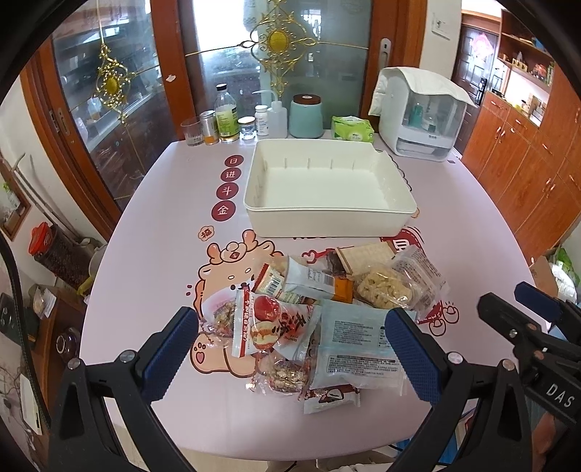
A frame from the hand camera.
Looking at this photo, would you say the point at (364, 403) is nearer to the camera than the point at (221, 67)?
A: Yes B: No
A: Yes
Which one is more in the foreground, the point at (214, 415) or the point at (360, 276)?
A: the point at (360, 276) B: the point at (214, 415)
B: the point at (214, 415)
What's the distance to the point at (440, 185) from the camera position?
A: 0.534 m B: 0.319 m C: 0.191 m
A: 0.534 m
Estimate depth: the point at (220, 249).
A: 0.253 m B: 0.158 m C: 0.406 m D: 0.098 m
C: 0.406 m
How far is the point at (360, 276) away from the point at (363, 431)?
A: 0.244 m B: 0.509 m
A: 0.244 m
